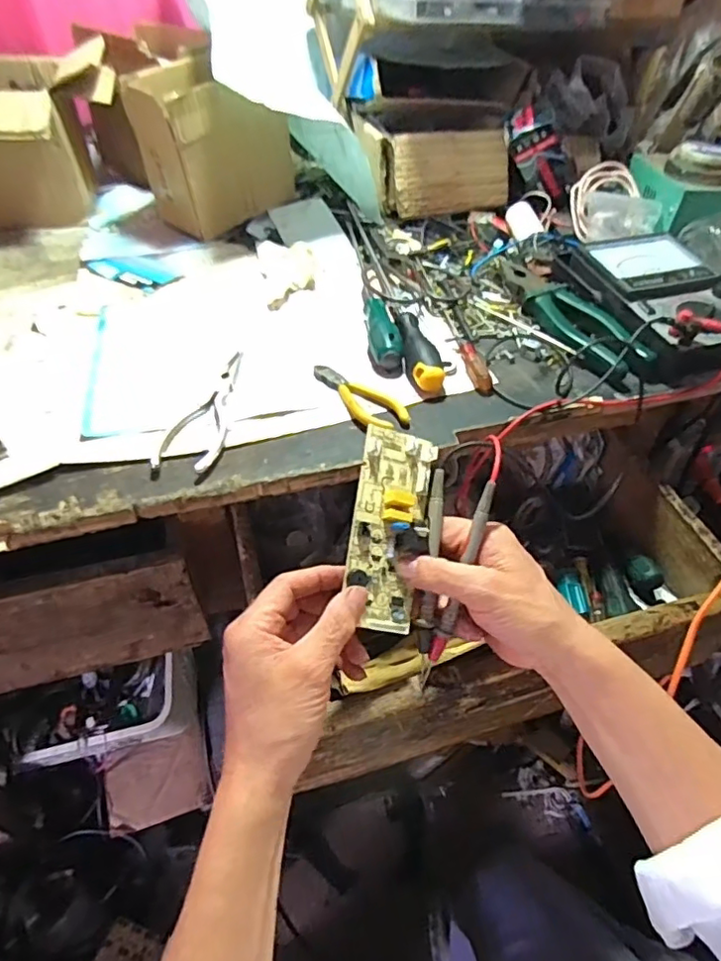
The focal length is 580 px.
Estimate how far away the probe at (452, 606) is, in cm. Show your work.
Edge pixels: (494, 481), (425, 683)
Actual size across the view: about 14.7 cm
Size in the image = sqrt((494 - 425)^2 + (683 - 481)^2) = 213 px
Distance = focal length * actual size / size in the image = 580 * 14.7 / 213 = 40.0 cm
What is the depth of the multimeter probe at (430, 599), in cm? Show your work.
Edge pixels: (438, 467), (421, 688)
Actual size across the view: about 15.7 cm
Size in the image = sqrt((438 - 421)^2 + (688 - 467)^2) = 222 px
Distance = focal length * actual size / size in the image = 580 * 15.7 / 222 = 41.0 cm
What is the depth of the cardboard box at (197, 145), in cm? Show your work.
Edge pixels: (185, 56), (241, 225)
Actual size across the view: about 19.9 cm
Size in the image = sqrt((241 - 185)^2 + (225 - 56)^2) = 178 px
Distance = focal length * actual size / size in the image = 580 * 19.9 / 178 = 64.8 cm
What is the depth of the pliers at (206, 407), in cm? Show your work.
Edge pixels: (241, 363), (150, 469)
Actual size across the view: about 11.5 cm
Size in the image = sqrt((241 - 150)^2 + (469 - 363)^2) = 140 px
Distance = focal length * actual size / size in the image = 580 * 11.5 / 140 = 47.6 cm
